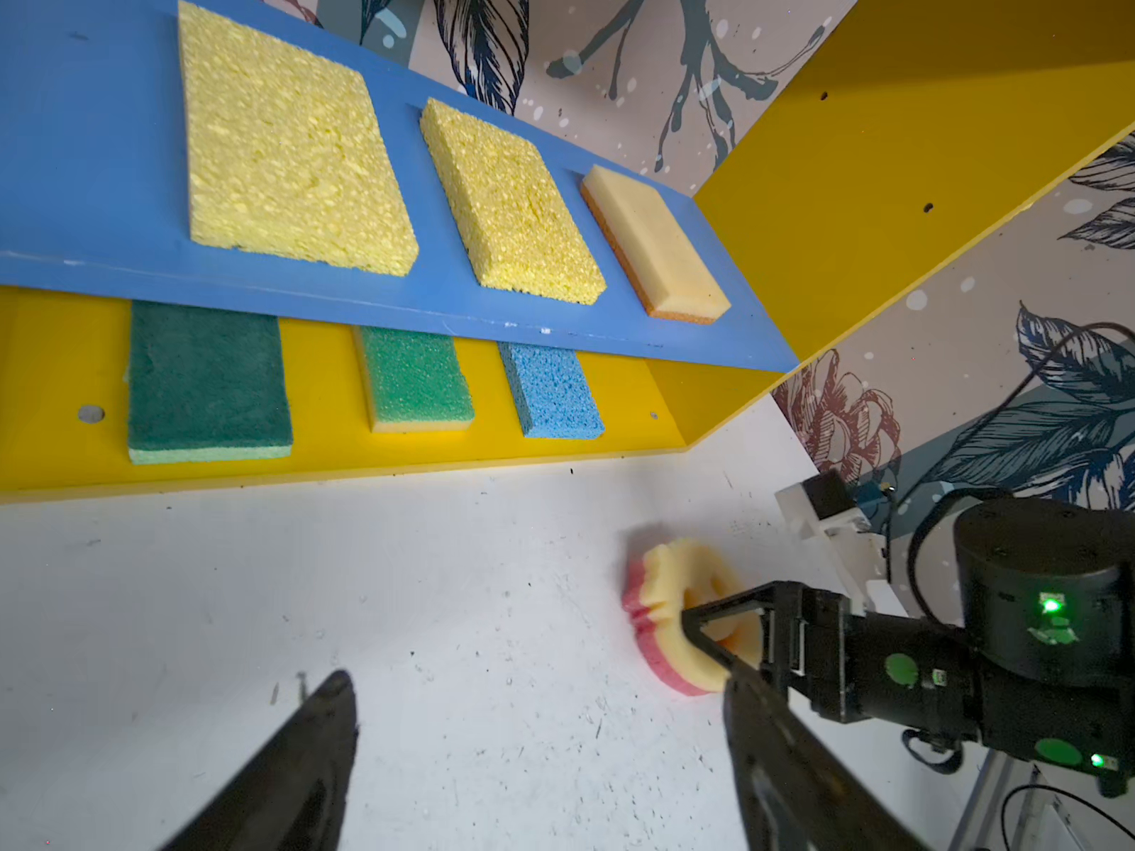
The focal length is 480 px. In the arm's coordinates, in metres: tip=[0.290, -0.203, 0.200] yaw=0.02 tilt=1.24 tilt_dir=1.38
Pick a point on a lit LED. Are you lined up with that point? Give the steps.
Lit LED: at (1049, 607)
Spot straight below the gripper: (319, 783)
Gap right in the image ≈ 0.240 m
Gap up in the image ≈ 0.052 m
Image right, in the arm's axes = (cos(yaw), sin(yaw)) = (cos(0.02), sin(0.02)) = (1.000, 0.020)
Image up, in the arm's axes = (-sin(yaw), cos(yaw)) = (-0.020, 1.000)
Move = gap right × image right + gap up × image up = 0.240 × (1.000, 0.020) + 0.052 × (-0.020, 1.000) = (0.239, 0.057) m
Goal = tip + move = (0.290, -0.203) + (0.239, 0.057) = (0.529, -0.146) m
Distance to move = √(0.239² + 0.057²) = 0.246 m
Lined up (within 0.02 m)? 0.246 ≥ 0.02, so no
